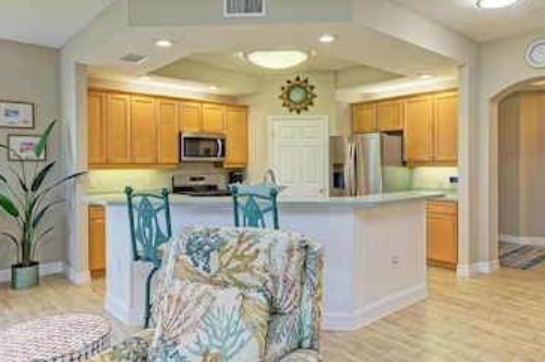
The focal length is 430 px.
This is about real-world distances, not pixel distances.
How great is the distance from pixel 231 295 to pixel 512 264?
514cm

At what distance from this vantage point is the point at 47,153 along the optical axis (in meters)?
5.09

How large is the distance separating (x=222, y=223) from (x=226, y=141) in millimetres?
3086

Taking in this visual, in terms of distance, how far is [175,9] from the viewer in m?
3.39

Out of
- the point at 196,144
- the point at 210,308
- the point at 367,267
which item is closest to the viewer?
the point at 210,308

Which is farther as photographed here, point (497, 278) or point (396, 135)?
point (396, 135)

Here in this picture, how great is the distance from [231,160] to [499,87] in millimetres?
3794

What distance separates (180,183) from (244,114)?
4.89ft

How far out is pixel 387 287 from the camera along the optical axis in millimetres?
3785

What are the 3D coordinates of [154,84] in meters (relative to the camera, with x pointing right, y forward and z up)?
(-1.59, 5.80, 1.32)

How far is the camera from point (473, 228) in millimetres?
4986

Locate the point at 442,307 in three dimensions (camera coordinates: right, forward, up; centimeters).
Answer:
(154, 393, -114)

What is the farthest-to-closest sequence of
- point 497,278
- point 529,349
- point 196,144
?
point 196,144 > point 497,278 > point 529,349

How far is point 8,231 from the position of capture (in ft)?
15.9

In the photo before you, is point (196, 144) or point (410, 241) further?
point (196, 144)

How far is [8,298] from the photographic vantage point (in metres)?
4.28

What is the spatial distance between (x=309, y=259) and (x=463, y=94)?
4034 mm

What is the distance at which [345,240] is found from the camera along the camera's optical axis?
345 centimetres

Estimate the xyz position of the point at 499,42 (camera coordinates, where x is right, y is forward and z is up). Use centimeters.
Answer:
(258, 475, 158)

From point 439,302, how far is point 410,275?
1.19 ft

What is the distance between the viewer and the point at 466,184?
4903 mm

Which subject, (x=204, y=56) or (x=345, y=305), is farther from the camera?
(x=204, y=56)

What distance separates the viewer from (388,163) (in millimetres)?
5992
